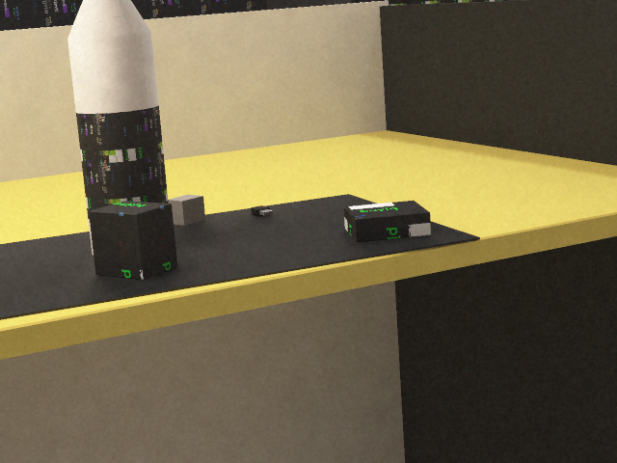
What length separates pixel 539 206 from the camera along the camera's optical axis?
4.346ft

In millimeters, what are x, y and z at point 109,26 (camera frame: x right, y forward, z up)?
(-204, 1156, 210)

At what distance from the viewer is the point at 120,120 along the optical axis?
1.171m

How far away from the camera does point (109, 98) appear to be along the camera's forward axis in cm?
116.6

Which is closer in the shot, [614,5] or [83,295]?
[83,295]

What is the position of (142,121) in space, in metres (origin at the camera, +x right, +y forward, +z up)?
(-0.174, 1.182, 0.115)

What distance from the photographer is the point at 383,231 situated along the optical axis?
119.8 cm

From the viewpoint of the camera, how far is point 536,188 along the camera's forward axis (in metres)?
1.439

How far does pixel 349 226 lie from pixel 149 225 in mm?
238

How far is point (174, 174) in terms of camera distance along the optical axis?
1774mm

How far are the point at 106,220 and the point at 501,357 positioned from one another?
965 mm

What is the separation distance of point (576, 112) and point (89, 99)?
0.761 meters

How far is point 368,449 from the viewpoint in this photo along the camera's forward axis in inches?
87.23

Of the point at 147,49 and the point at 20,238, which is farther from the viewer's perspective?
the point at 20,238

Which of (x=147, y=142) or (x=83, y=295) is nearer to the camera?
(x=83, y=295)

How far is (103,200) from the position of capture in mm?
1191

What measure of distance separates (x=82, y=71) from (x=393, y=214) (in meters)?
0.358

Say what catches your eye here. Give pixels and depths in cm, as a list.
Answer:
- block (187,209): 135.5 cm
